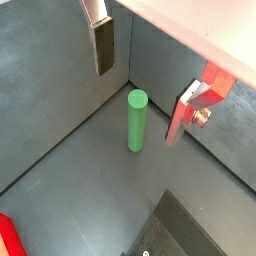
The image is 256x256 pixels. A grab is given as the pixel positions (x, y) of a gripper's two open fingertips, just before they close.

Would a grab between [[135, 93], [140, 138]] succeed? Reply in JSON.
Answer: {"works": true}

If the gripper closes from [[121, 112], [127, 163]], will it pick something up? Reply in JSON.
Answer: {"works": false, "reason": "slips"}

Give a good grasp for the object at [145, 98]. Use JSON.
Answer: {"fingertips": [[121, 113], [152, 116]]}

